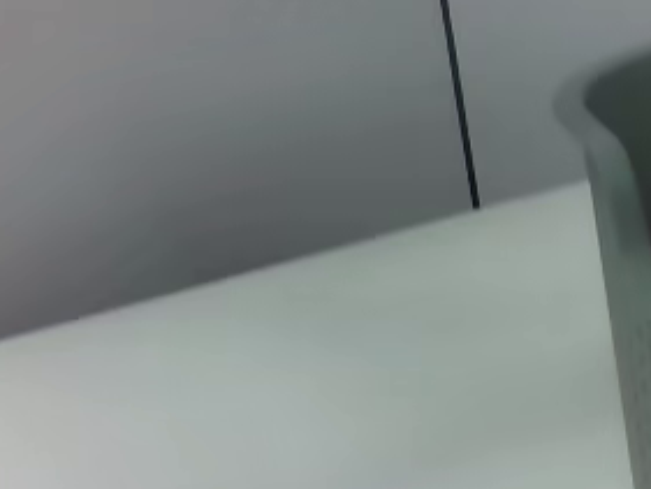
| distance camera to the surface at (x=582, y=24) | 90.9cm |
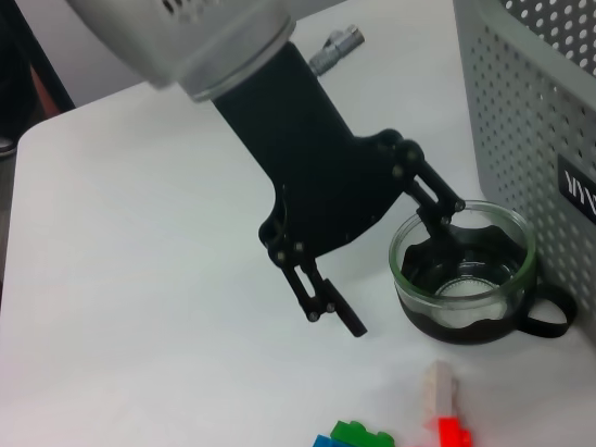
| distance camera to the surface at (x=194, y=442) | 36.6cm |
